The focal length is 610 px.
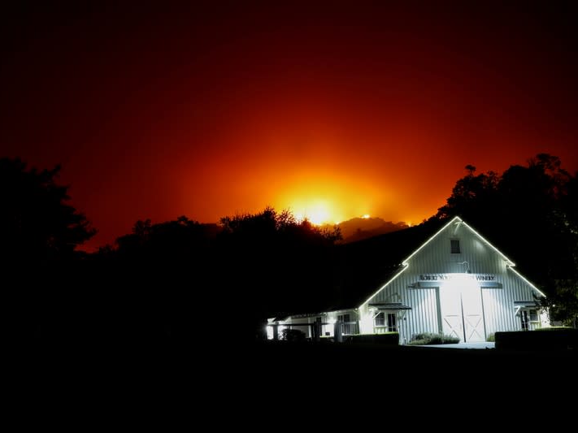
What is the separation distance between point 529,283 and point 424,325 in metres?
10.0

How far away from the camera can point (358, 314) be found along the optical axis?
37.3 metres

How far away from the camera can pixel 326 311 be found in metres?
38.8

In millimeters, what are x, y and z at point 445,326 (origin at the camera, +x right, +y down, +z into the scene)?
(10256, 7212, 40483)

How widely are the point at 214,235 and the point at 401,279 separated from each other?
12767 mm

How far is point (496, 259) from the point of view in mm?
44200

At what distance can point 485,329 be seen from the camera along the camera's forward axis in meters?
41.8

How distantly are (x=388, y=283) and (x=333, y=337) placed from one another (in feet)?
20.4

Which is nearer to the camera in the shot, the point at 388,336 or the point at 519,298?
the point at 388,336

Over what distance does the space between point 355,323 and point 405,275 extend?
519 centimetres

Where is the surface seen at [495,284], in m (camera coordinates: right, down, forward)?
(14.43, 4.77, 43.10)

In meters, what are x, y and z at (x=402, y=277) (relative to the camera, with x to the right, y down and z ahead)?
(7.39, 3.96, 39.94)

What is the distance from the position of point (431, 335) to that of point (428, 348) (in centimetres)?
2373

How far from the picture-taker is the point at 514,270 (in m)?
44.6

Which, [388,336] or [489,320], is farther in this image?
[489,320]

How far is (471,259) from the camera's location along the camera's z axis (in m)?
43.3

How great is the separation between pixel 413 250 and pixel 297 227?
8717mm

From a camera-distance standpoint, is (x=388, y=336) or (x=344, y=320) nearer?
(x=388, y=336)

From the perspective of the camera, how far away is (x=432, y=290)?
4091 cm

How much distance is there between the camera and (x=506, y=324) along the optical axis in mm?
42671

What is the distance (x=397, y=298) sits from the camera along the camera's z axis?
39220mm
